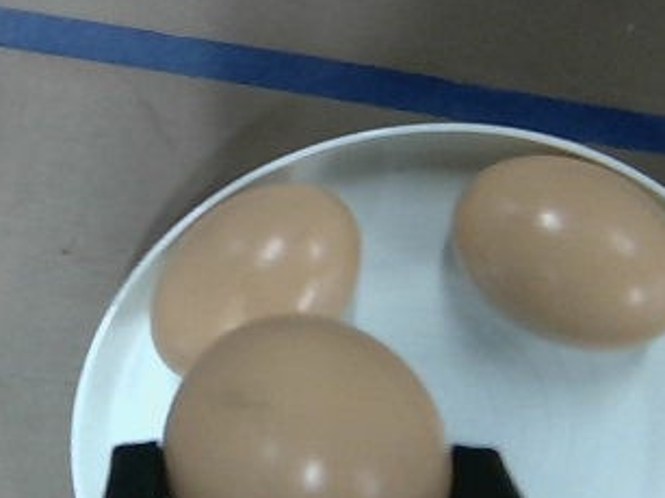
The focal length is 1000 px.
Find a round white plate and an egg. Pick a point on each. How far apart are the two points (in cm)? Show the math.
Round white plate: pixel (646, 455), depth ≈ 26.9 cm
Egg: pixel (304, 440), depth ≈ 12.9 cm
Difference in the image plane ≈ 11.2 cm
Depth difference = 26.9 - 12.9 = 14.0 cm
Total distance = √(difference in the image plane² + depth difference²) = √(11.2² + 14.0²) = 17.9 cm
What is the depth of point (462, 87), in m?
0.250
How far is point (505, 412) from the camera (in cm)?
26.9
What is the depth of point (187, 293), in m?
0.231
